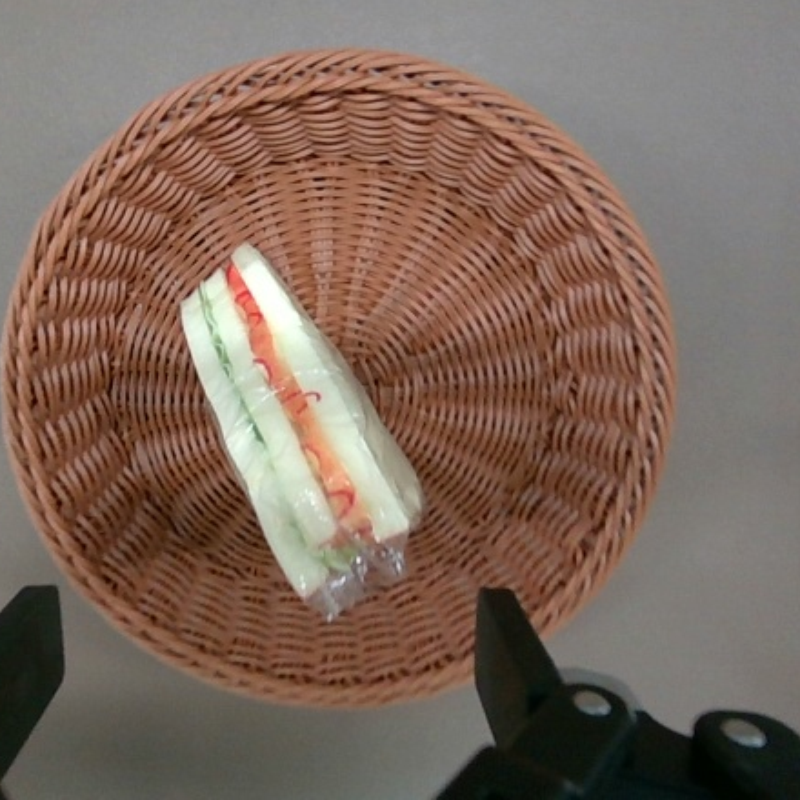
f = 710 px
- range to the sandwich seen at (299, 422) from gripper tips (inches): 4
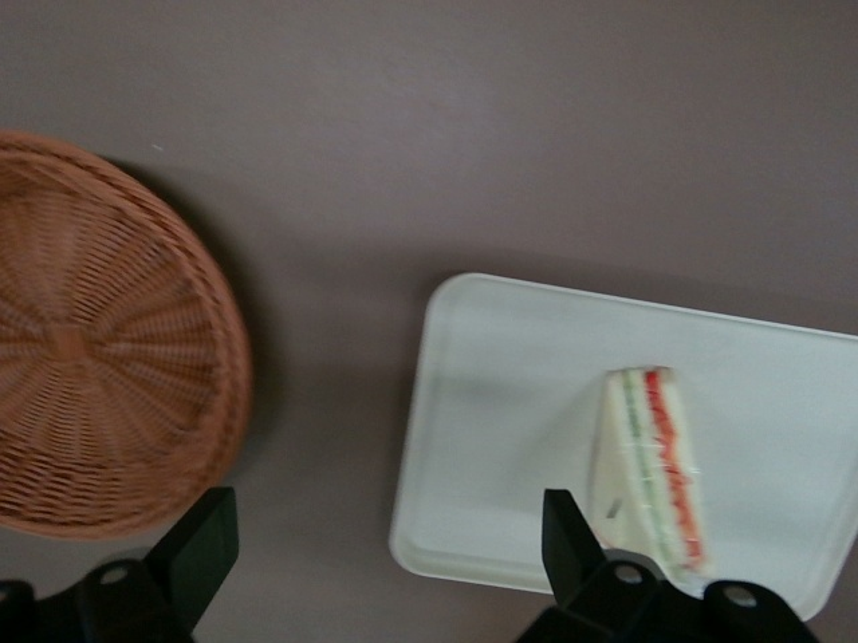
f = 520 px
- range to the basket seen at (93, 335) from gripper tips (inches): 13
